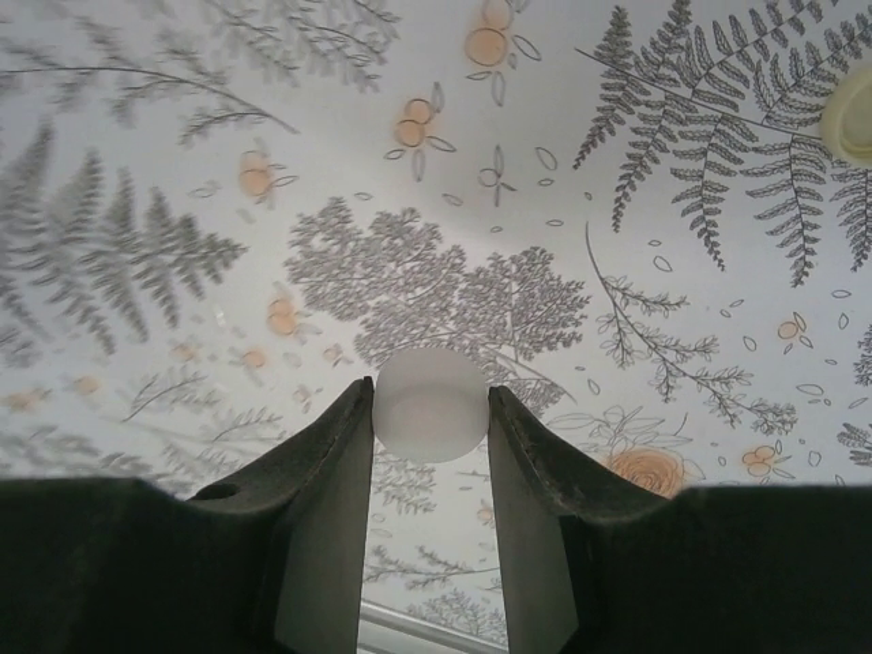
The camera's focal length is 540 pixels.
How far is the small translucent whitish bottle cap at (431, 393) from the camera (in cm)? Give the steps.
Real size ≈ 3.1 cm
Edge pixels: (431, 349), (431, 462)
Apparent size = 462 − 349 = 113 px
Distance = focal length × real size ÷ apparent size = 540 × 3.1 ÷ 113 = 14.8 cm
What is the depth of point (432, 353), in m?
0.140
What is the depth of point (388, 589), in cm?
30.6
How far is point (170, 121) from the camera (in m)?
0.191
